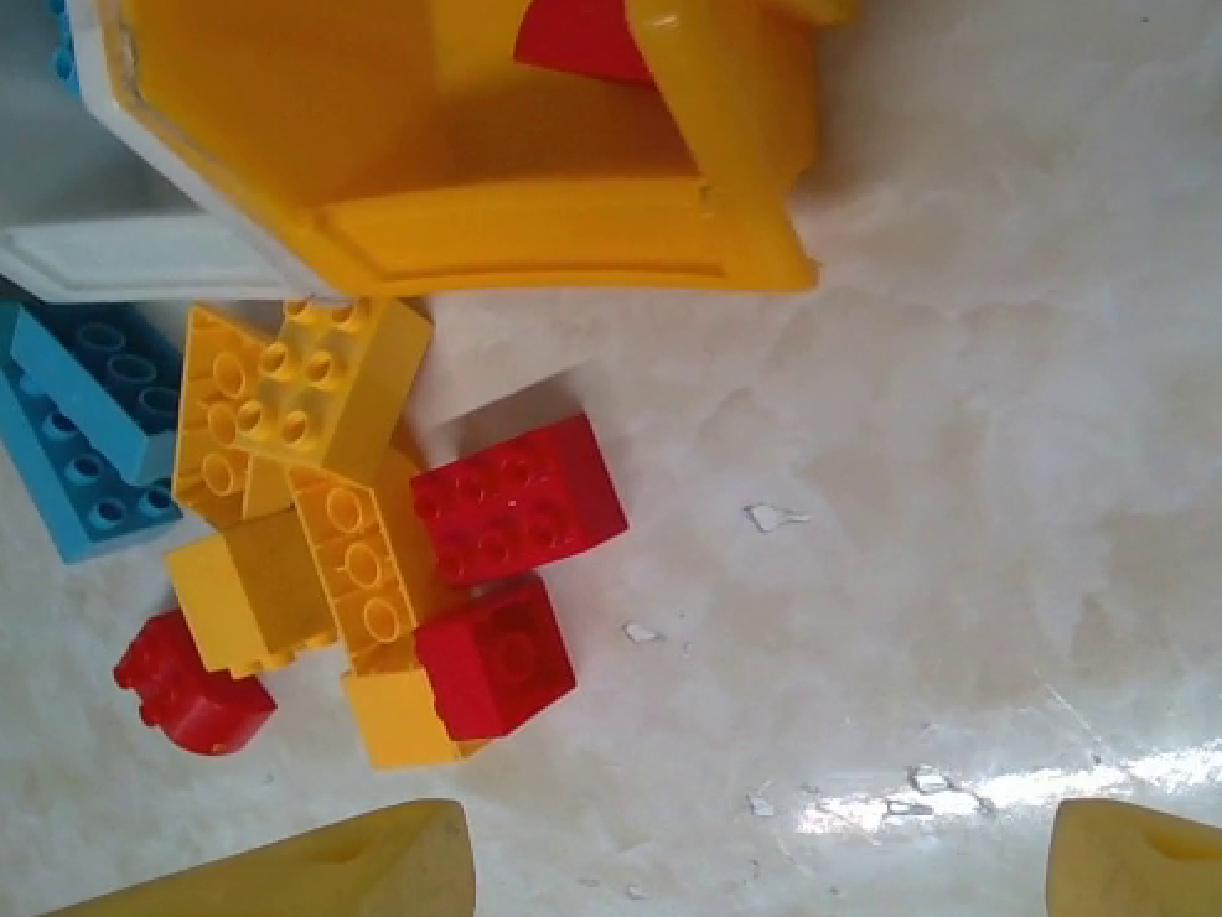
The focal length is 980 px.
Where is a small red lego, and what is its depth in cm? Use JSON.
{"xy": [496, 665], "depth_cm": 24.7}
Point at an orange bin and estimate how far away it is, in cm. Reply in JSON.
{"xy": [311, 28], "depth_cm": 20.5}
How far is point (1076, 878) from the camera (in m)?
0.09
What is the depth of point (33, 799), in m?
0.42
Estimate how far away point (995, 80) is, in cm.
18.8
